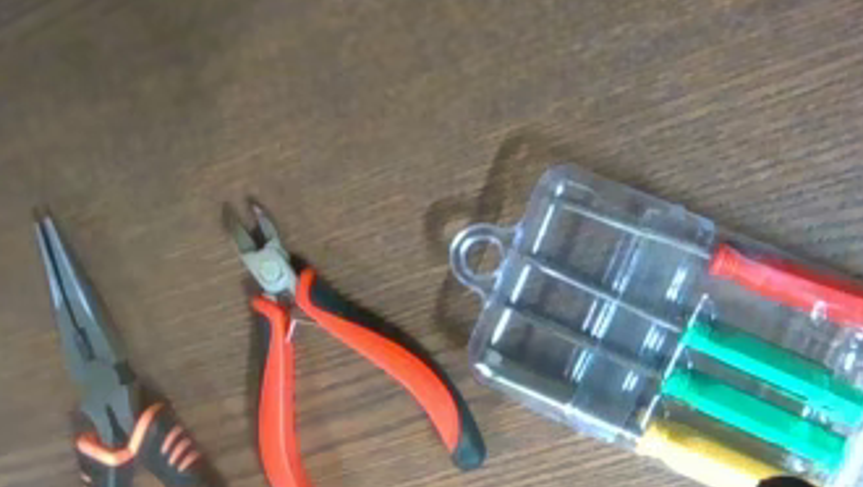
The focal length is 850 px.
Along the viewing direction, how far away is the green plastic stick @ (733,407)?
Approximately 24.4 cm.
